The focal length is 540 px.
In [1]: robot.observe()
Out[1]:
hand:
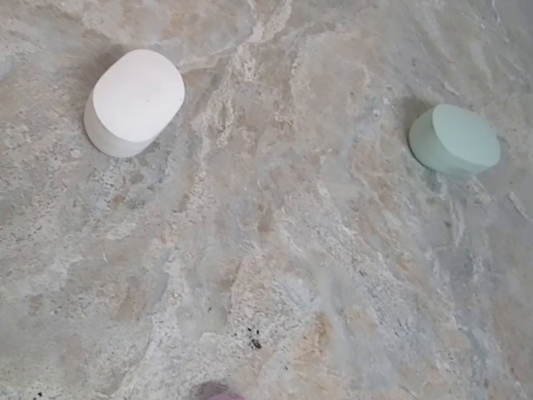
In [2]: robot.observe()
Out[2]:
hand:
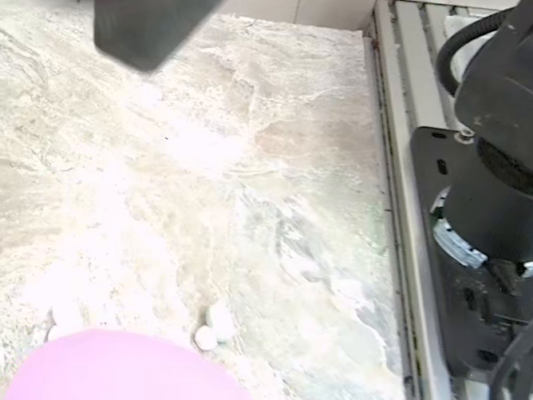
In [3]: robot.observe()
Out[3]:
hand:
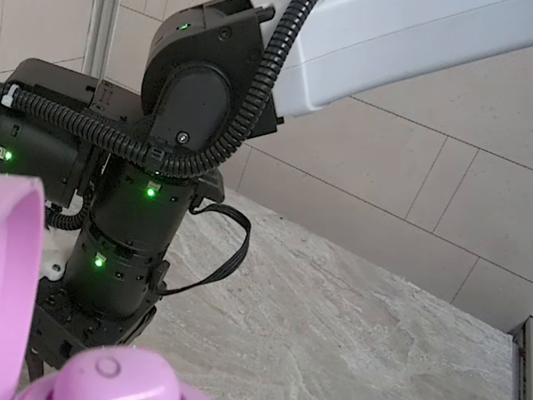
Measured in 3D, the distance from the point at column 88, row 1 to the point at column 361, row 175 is 50.3 cm.
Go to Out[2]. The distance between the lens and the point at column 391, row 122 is 49.0 cm.
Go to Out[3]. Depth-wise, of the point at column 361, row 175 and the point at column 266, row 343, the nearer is the point at column 266, row 343.
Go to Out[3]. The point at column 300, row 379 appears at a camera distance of 53.1 cm.
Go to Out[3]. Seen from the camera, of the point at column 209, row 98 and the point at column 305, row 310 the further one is the point at column 305, row 310.
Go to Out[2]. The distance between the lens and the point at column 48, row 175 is 37.8 cm.
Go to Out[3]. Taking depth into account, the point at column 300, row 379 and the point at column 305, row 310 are 10.9 cm apart.
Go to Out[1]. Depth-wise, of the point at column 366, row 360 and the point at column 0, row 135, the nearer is the point at column 0, row 135.
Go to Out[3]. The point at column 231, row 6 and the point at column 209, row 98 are 5.1 cm apart.
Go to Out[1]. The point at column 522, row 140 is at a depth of 46.9 cm.
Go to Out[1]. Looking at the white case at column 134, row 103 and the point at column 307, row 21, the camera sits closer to the white case at column 134, row 103.
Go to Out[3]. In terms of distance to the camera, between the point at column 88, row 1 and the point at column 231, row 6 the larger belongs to the point at column 88, row 1.
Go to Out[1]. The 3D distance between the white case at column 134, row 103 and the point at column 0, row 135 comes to 6.5 cm.
